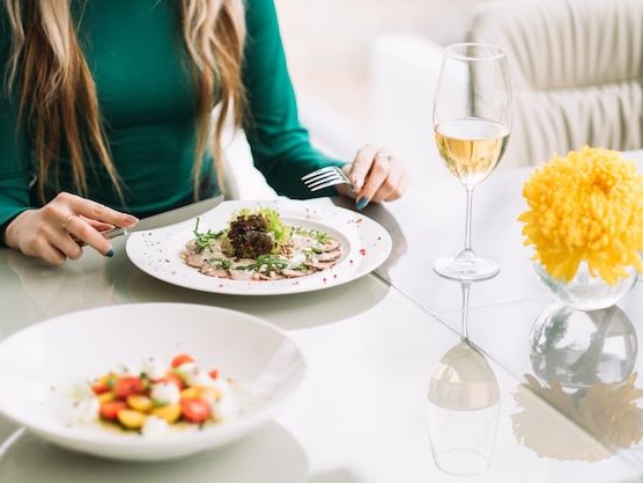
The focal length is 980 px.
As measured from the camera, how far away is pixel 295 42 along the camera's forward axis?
15.7 ft

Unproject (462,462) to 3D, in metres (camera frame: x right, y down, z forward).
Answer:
(0.12, 0.19, 0.83)

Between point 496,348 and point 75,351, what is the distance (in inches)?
17.0

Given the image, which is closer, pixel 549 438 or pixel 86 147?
pixel 549 438

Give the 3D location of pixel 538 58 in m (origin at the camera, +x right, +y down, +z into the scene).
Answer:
(0.47, -0.40, 2.12)

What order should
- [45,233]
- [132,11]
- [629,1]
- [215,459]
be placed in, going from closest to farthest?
[215,459], [45,233], [132,11], [629,1]

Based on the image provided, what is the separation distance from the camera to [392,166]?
4.74 ft

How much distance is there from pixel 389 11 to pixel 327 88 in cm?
51

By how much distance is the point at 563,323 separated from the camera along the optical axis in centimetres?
109

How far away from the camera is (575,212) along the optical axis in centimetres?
103

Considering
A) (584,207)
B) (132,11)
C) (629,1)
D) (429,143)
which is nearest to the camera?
(584,207)

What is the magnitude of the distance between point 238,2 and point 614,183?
922mm

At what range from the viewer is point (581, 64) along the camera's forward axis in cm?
216

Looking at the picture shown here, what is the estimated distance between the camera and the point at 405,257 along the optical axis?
4.17 feet

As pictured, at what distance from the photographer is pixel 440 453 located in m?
0.84

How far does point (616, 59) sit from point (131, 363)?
1.59 meters

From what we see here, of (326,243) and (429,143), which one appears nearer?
(326,243)

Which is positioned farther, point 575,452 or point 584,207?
point 584,207

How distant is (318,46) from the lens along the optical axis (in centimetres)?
481

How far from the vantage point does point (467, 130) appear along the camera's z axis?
117 cm

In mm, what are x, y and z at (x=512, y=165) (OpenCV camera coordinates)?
(425, -170, 2168)

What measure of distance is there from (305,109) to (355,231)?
316 cm

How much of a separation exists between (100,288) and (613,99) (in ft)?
4.70
